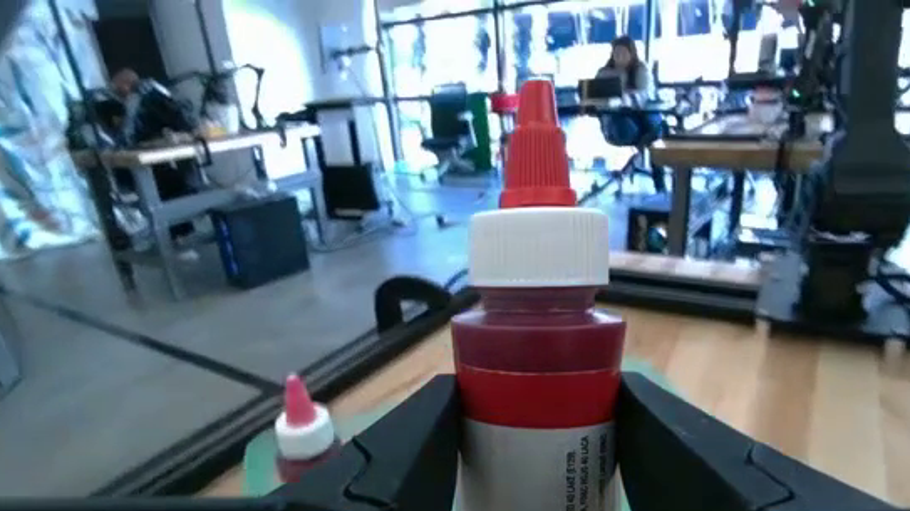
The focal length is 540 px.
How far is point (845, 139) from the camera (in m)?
0.463
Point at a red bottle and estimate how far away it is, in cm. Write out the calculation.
Location: (538, 344)
Endpoints: (455, 341), (622, 341)
Size in the image = 622 − 455 = 167 px
Real size ≈ 3.0 cm
Distance = focal length × real size ÷ size in the image = 540 × 3.0 ÷ 167 = 9.7 cm
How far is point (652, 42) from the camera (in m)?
4.298
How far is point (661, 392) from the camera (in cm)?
9.5
